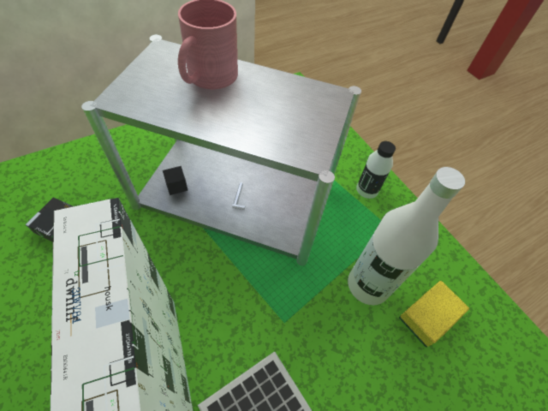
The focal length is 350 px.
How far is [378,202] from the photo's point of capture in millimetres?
721

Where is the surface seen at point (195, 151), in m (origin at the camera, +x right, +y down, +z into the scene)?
(-0.167, -0.114, 0.746)

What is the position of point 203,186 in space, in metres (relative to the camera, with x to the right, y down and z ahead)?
(-0.140, -0.038, 0.697)

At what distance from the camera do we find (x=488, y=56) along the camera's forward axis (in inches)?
94.43

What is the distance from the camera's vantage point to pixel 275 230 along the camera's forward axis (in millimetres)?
650

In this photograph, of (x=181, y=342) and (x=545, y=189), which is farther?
(x=545, y=189)

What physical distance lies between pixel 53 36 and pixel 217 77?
0.620 meters

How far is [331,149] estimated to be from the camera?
460 mm

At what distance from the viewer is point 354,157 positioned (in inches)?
31.03

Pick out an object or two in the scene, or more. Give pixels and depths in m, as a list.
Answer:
- mug (208,44): 0.454 m
- sponge (434,314): 0.562 m
- bottle (376,170): 0.656 m

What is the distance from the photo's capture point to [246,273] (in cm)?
61.6

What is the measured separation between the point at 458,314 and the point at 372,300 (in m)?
0.136

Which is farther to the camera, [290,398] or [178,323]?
[178,323]

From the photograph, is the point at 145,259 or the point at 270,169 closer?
the point at 145,259

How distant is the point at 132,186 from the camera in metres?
0.626

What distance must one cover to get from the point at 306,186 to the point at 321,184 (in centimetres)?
27.9

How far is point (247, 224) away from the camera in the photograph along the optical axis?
0.654 m

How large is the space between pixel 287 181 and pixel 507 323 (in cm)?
46.2
